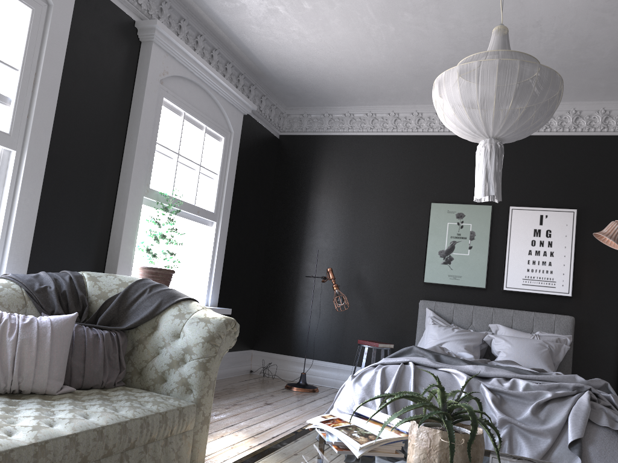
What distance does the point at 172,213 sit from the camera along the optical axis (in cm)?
516

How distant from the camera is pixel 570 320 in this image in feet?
20.3

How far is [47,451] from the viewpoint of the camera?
2188 millimetres

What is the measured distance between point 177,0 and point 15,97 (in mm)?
2247

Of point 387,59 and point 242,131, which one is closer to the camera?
point 387,59

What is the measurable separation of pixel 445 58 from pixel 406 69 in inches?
20.5

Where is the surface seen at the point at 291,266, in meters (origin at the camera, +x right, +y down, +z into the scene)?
(-0.25, 0.34, 7.65)

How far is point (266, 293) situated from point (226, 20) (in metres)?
3.75

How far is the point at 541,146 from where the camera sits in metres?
6.73

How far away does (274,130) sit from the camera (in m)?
7.84

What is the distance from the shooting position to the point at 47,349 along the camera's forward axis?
9.40 ft

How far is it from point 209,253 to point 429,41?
11.0 feet

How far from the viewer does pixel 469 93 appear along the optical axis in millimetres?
3133

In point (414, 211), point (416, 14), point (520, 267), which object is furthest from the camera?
point (414, 211)

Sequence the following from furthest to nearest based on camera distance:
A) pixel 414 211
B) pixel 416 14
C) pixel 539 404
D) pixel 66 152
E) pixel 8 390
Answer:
pixel 414 211, pixel 416 14, pixel 66 152, pixel 539 404, pixel 8 390

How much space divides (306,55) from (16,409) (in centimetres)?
488

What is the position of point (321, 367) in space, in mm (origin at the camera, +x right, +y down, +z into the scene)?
(168, 1703, 7266)

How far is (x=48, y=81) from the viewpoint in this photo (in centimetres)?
389

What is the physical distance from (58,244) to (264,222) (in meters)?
3.75

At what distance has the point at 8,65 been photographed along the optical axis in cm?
363

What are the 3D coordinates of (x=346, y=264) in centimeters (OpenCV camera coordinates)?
(51, 31, 738)

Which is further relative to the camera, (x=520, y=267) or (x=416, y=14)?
(x=520, y=267)

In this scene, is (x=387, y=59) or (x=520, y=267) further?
(x=520, y=267)
